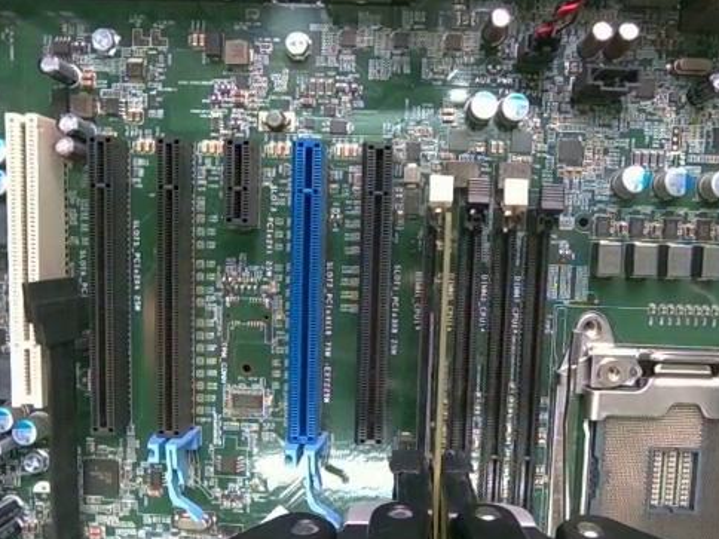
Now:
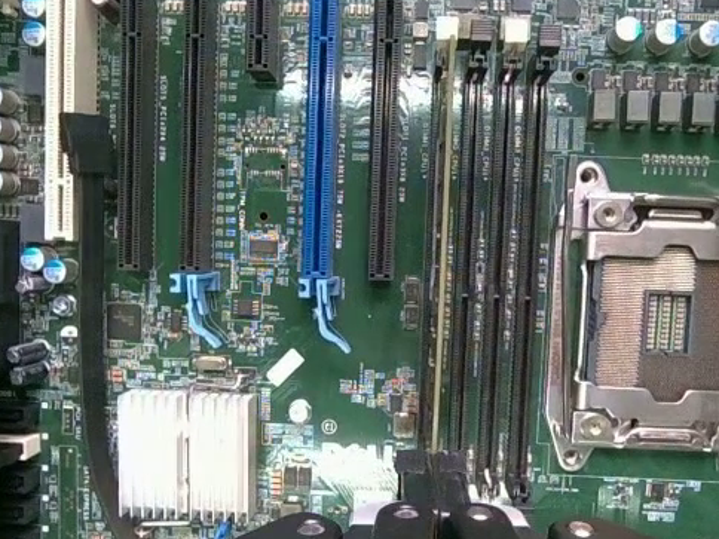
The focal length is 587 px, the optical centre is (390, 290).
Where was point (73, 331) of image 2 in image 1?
[47, 487]
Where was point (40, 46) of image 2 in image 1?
[2, 196]
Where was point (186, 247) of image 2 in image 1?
[164, 410]
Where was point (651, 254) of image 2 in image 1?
[657, 413]
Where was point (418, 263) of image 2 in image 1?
[411, 418]
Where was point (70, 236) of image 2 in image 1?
[39, 403]
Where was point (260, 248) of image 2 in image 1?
[244, 402]
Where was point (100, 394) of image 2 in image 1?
out of view
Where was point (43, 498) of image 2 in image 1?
out of view
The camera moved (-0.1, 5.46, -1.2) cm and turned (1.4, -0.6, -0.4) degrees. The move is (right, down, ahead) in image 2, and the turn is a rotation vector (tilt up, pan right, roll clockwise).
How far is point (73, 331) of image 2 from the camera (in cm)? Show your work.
In image 1: (47, 487)
Lens distortion: small
With the camera's turn undone = (47, 487) rotated by (-1.4, 0.6, 0.4) degrees = (51, 499)
Parallax in y = 499 − 331 = 168 px
Pixels from centre = 499 − 290 = 209 px
Depth = (focal length × move down − pixels from centre × move ahead) ÷ parallax = (587 × 5.46 − 209 × (-1.2)) ÷ 168 = (3205.02 − (-250.8)) ÷ 168 = 3455.82 ÷ 168 = 20.6 cm
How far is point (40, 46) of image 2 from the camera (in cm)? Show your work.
In image 1: (2, 196)
Lens distortion: small
With the camera's turn undone = (2, 196) rotated by (-1.4, 0.6, 0.4) degrees = (13, 209)
Parallax in y = 209 − 46 = 163 px
Pixels from centre = 209 − 290 = -81 px
Depth = (focal length × move down − pixels from centre × move ahead) ÷ parallax = (587 × 5.46 − (-81) × (-1.2)) ÷ 163 = (3205.02 − 97.2) ÷ 163 = 3107.82 ÷ 163 = 19.1 cm
